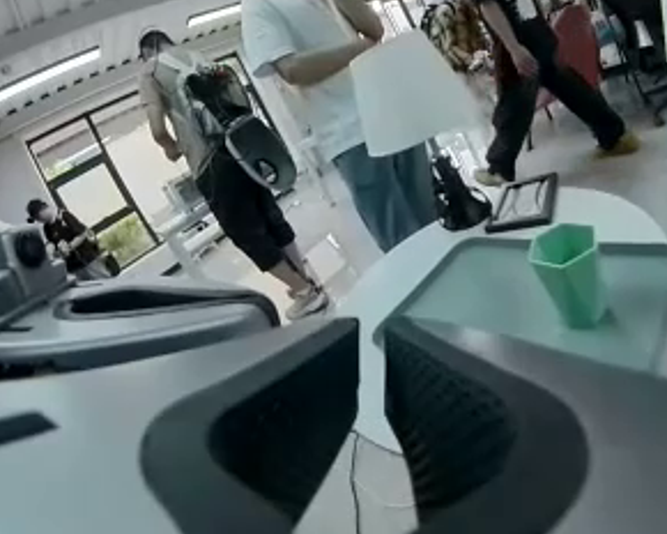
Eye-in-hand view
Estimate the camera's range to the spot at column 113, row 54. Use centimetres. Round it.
~341 cm.
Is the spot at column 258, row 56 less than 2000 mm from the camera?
Yes.
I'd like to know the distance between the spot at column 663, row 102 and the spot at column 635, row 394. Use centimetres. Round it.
~247 cm.
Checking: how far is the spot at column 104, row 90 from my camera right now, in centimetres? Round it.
~386 cm.
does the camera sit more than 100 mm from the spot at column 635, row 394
No.
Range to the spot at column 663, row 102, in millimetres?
~1375 mm.
